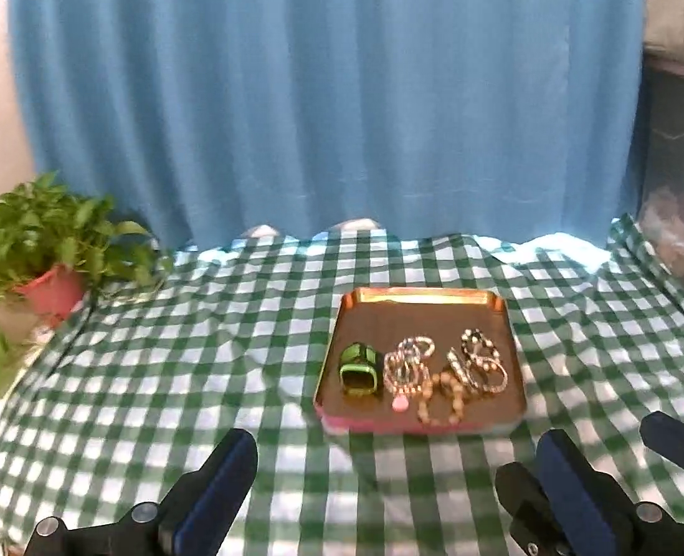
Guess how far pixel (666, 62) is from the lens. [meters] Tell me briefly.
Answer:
About 0.402m from the camera.
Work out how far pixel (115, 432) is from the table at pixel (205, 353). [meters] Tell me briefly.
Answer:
About 0.184m, straight-line.
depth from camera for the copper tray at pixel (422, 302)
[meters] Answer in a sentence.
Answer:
I'd say 0.584m.
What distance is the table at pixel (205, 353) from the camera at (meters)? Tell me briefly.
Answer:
Roughly 0.539m from the viewpoint.
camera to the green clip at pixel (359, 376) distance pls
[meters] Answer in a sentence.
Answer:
The depth is 0.442m.
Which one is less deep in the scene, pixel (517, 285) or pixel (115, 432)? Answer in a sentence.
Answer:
The nearer one is pixel (115, 432).
